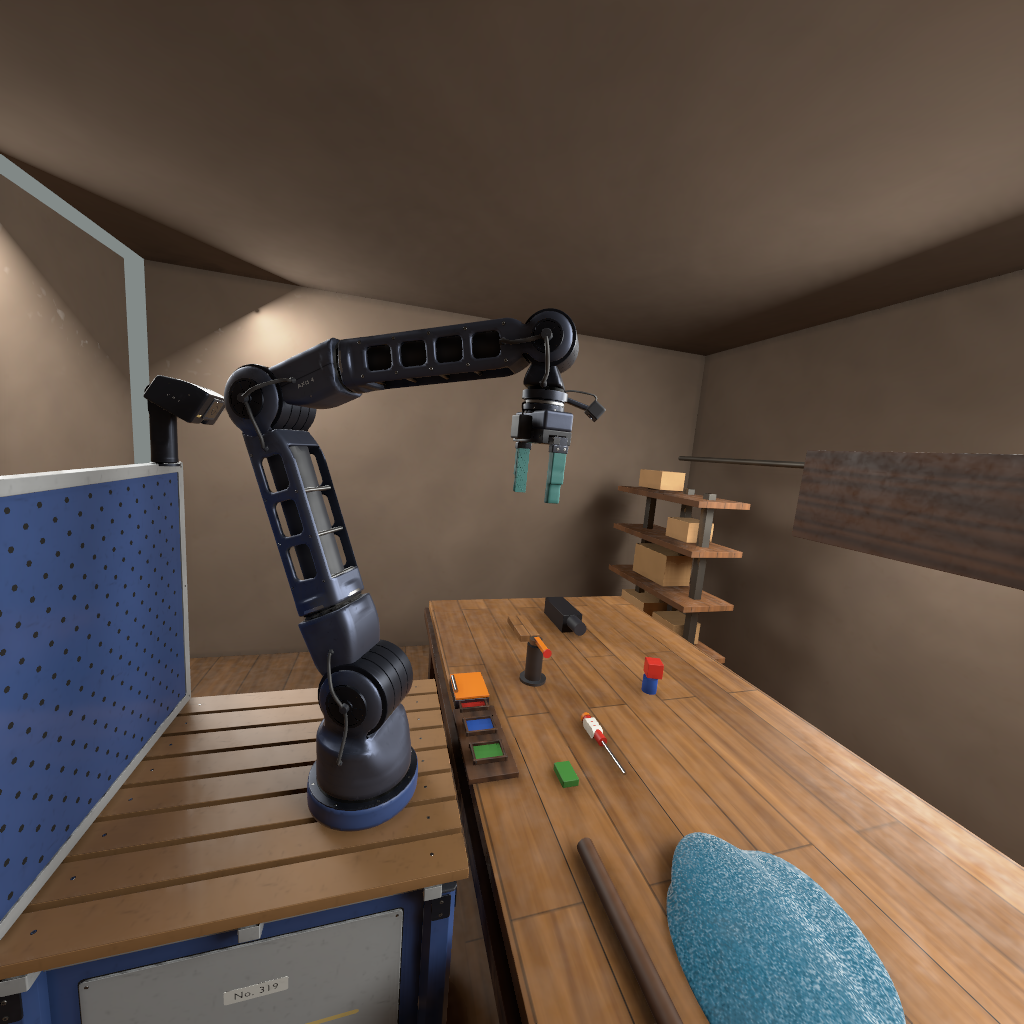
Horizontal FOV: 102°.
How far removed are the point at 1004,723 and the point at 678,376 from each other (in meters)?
2.661

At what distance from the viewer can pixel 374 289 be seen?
8.218 feet

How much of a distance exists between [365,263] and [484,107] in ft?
4.139

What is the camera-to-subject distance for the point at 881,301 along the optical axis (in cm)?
210.5

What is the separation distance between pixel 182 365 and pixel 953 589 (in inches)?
163.56

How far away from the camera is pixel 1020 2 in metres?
0.772

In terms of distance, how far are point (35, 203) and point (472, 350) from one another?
2.494m

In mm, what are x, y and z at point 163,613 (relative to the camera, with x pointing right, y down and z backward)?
(-746, 217, -888)

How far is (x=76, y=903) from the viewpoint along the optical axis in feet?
1.909

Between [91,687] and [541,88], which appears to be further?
[541,88]

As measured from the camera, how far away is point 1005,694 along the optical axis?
5.570ft

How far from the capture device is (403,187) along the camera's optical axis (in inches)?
58.29

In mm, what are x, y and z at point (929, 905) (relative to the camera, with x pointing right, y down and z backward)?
(757, 713, -752)

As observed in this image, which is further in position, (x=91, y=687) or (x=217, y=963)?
(x=91, y=687)

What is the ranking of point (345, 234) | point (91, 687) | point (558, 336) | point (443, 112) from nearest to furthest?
point (558, 336)
point (91, 687)
point (443, 112)
point (345, 234)

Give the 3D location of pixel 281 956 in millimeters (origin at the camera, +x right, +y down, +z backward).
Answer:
(-351, 678, -632)

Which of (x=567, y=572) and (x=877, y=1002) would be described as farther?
(x=567, y=572)

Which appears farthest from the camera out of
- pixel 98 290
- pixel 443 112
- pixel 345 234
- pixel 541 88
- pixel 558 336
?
pixel 98 290

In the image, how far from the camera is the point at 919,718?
196.6 centimetres

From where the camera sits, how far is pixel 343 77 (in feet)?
3.439

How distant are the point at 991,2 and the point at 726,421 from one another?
2.518 meters

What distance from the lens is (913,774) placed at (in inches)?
77.99

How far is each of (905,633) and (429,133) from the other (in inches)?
113.16
